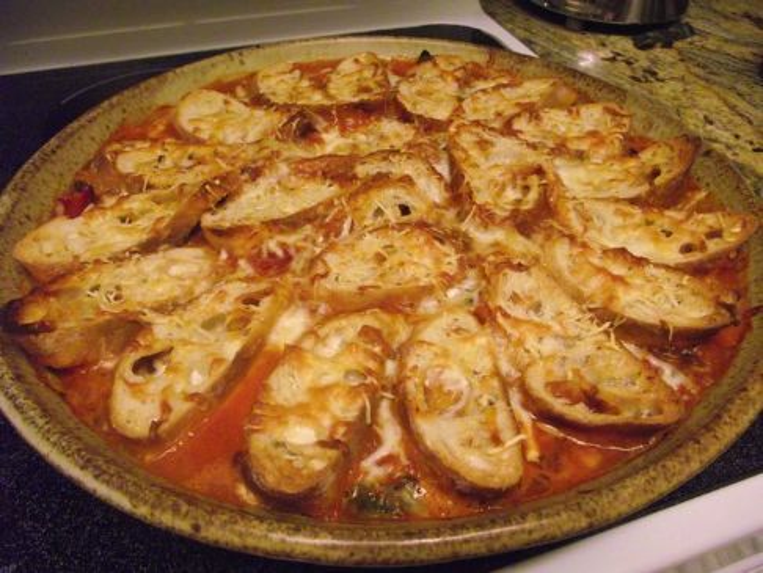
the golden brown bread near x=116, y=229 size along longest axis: 10.5 centimeters
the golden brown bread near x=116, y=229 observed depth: 48.2 centimeters
